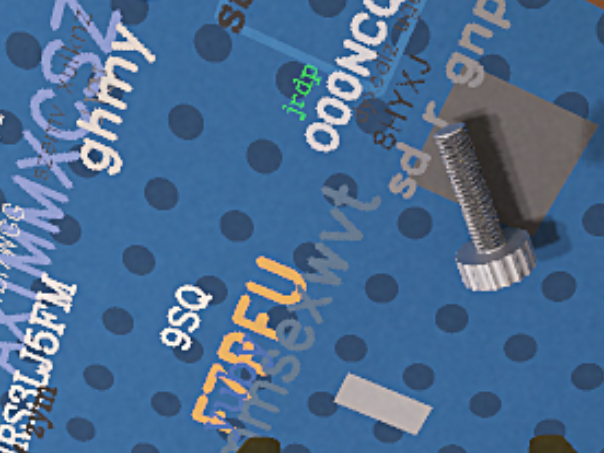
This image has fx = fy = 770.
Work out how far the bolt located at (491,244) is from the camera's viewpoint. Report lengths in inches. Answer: Looks like 7.2 in.
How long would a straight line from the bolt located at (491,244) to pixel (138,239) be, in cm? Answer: About 9.4 cm apart.
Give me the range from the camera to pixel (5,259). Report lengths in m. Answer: Around 0.221 m.
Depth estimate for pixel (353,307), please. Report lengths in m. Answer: 0.211 m, roughly.
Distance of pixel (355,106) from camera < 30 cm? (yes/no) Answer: Yes
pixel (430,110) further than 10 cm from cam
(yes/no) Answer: Yes
